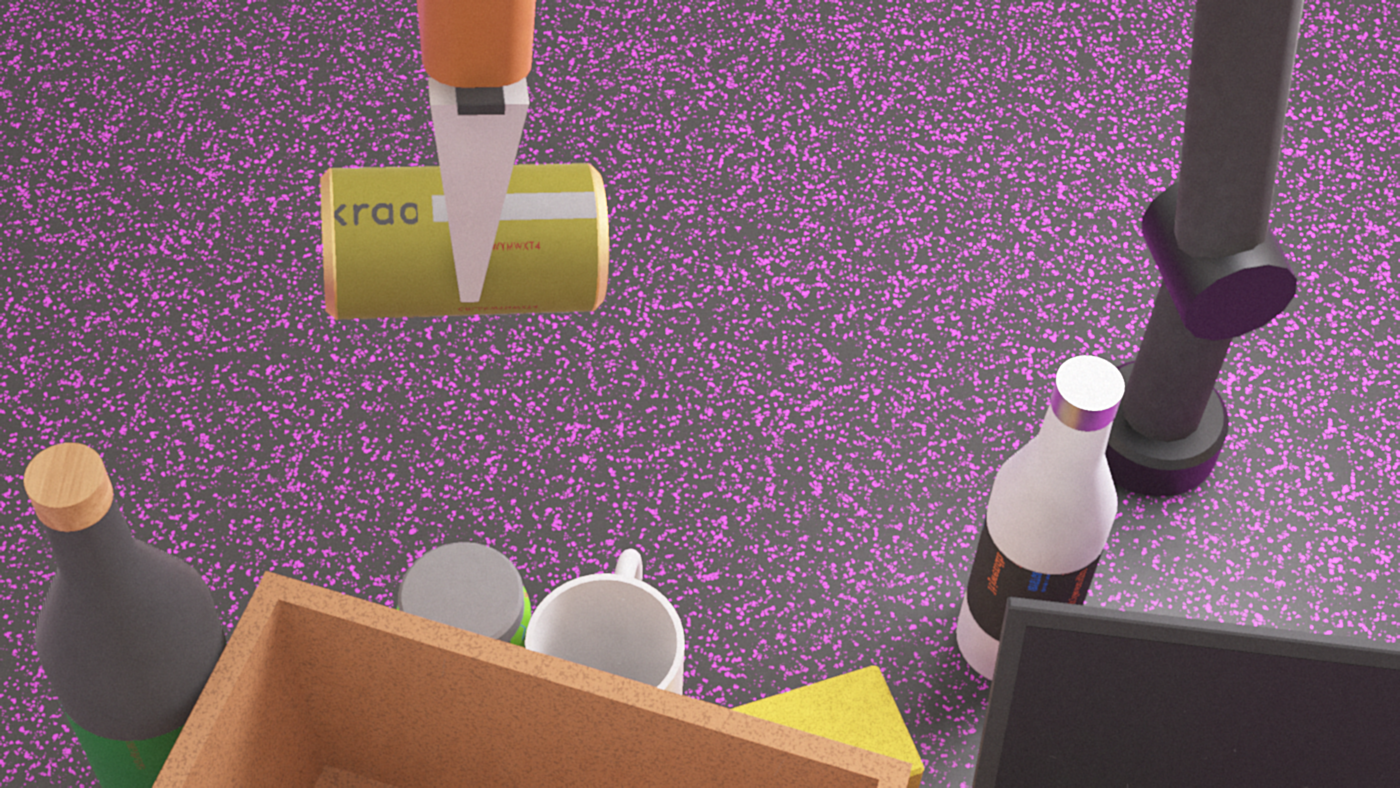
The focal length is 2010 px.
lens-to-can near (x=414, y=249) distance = 85cm
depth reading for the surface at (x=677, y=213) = 126cm
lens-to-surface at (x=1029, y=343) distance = 121cm
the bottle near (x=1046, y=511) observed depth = 95cm
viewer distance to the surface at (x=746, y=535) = 112cm
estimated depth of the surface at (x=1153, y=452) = 112cm
